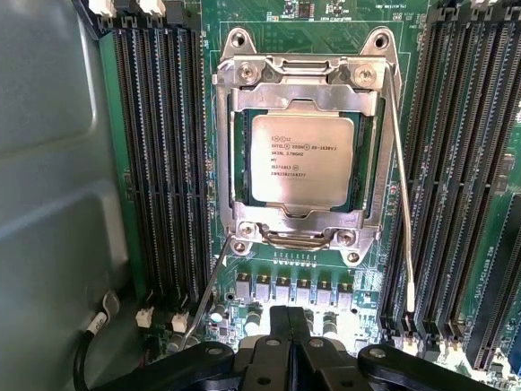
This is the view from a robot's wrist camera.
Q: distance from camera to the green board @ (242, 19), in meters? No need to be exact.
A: Estimated at 0.14 meters.
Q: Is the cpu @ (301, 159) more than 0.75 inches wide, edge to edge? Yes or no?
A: Yes.
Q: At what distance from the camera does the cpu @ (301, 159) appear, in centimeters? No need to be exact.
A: It's roughly 15 centimeters from the lens.
